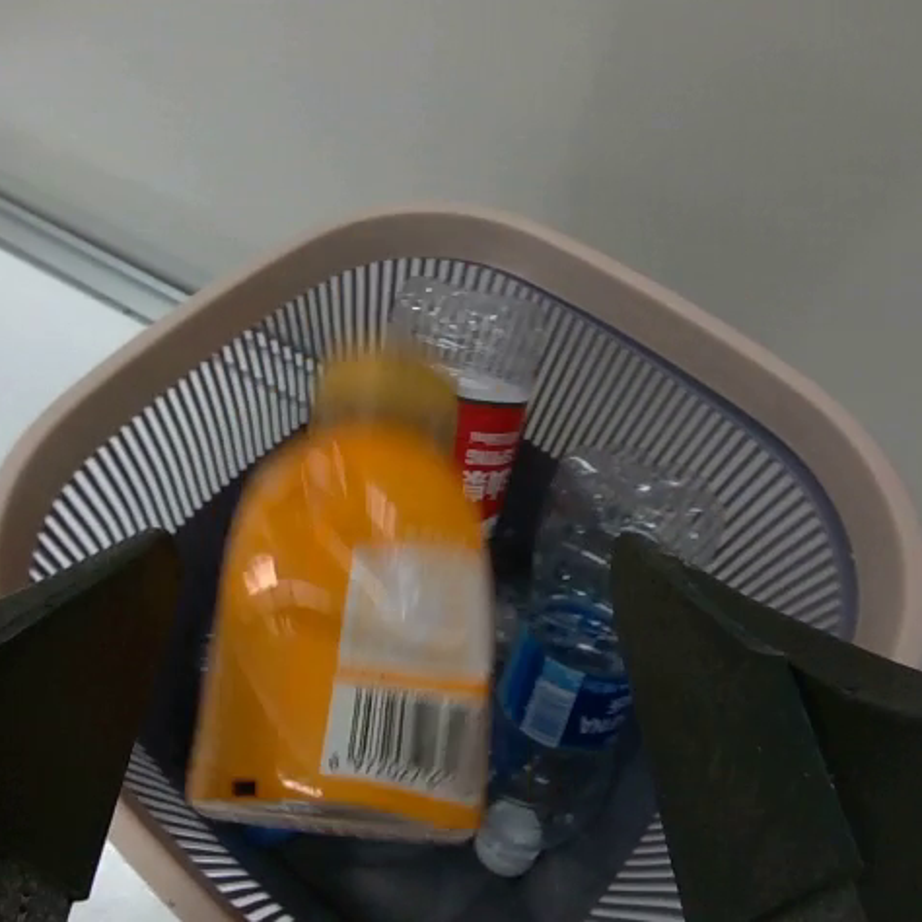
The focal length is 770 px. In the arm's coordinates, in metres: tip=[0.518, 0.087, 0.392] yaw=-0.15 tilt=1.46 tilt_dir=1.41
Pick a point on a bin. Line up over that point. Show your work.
Bin: pixel (442, 234)
Spot straight below the gripper: (350, 820)
Offset right in the image: about 0.020 m
Offset up in the image: about 0.174 m
Image right, in the arm's axes = (cos(yaw), sin(yaw)) = (cos(-0.15), sin(-0.15)) = (0.989, -0.149)
Image up, in the arm's axes = (-sin(yaw), cos(yaw)) = (0.149, 0.989)
Move = offset right * image right + offset up * image up = 0.020 * (0.989, -0.149) + 0.174 * (0.149, 0.989) = (0.046, 0.169) m
Goal = tip + move = (0.518, 0.087) + (0.046, 0.169) = (0.564, 0.256) m
Distance to move = sqrt(0.046^2 + 0.169^2) = 0.175 m
Lined up before the move (within 0.02 m)? 0.175 >= 0.02, so no
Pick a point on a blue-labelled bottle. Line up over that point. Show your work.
Blue-labelled bottle: pixel (568, 670)
Spot straight below the gripper: (350, 820)
Offset right in the image: about 0.083 m
Offset up in the image: about 0.031 m
Image right, in the arm's axes = (cos(yaw), sin(yaw)) = (cos(-0.15), sin(-0.15)) = (0.989, -0.149)
Image up, in the arm's axes = (-sin(yaw), cos(yaw)) = (0.149, 0.989)
Move = offset right * image right + offset up * image up = 0.083 * (0.989, -0.149) + 0.031 * (0.149, 0.989) = (0.087, 0.018) m
Goal = tip + move = (0.518, 0.087) + (0.087, 0.018) = (0.605, 0.105) m
Distance to move = sqrt(0.087^2 + 0.018^2) = 0.089 m
Lined up before the move (within 0.02 m)? 0.089 >= 0.02, so no
